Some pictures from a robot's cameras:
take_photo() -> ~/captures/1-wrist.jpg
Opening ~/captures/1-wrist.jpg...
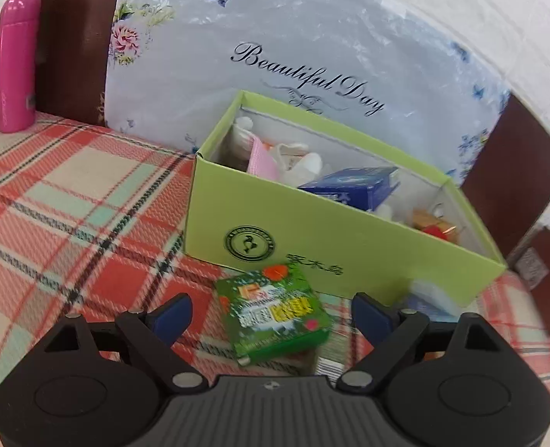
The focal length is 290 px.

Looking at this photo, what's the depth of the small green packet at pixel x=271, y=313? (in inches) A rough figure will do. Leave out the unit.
7
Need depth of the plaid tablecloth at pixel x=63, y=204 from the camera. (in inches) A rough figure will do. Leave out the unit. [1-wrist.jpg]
8
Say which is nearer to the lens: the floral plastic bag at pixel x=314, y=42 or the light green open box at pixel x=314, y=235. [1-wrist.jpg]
light green open box
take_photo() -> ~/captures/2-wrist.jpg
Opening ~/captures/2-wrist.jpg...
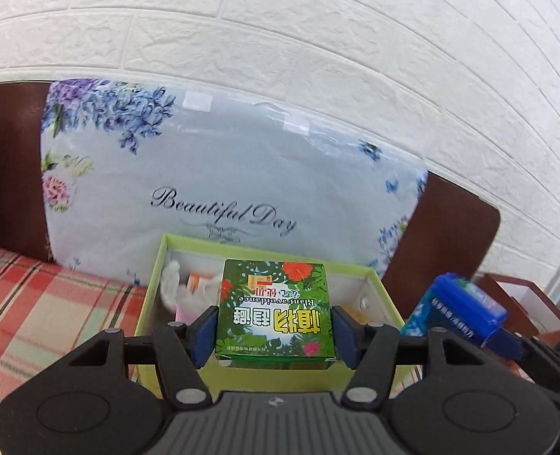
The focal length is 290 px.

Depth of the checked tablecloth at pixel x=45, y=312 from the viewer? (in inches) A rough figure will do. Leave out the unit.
10
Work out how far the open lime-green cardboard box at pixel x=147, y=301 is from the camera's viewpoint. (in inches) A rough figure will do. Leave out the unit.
9
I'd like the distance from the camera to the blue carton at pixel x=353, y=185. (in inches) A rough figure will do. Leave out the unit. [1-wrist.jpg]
9
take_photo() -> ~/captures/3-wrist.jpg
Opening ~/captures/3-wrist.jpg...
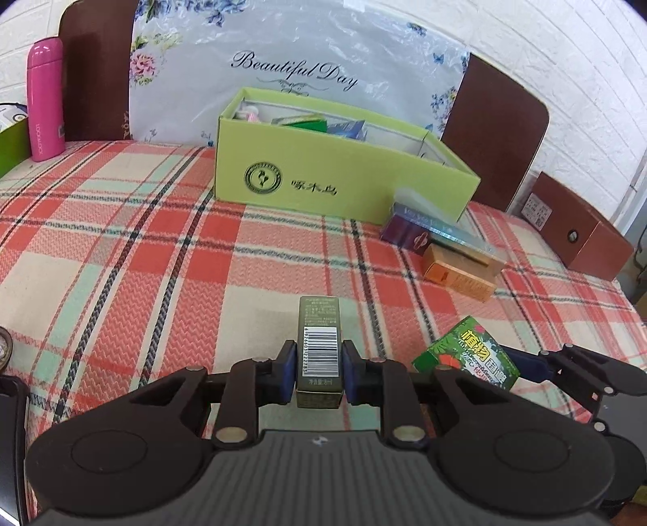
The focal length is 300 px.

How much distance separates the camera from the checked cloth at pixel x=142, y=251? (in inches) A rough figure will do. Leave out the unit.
8
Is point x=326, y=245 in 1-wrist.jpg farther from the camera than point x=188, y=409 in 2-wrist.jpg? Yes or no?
yes
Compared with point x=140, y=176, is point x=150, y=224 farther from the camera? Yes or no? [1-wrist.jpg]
no
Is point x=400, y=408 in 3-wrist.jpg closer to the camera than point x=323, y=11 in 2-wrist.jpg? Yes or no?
yes
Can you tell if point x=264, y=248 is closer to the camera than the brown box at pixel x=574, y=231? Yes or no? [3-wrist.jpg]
yes
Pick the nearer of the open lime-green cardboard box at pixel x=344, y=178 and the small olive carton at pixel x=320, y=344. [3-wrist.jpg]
small olive carton
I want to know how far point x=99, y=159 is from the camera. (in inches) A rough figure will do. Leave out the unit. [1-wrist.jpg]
10
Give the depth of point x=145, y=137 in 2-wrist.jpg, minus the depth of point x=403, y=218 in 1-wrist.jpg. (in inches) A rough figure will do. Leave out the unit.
-3
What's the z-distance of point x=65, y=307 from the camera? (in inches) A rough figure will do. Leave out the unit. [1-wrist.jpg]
6
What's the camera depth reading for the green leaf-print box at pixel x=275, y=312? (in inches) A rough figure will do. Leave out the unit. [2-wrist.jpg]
5
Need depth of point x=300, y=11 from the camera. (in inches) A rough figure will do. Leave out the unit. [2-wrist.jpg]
10
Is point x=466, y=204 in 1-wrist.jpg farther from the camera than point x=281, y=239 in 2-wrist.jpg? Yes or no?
no
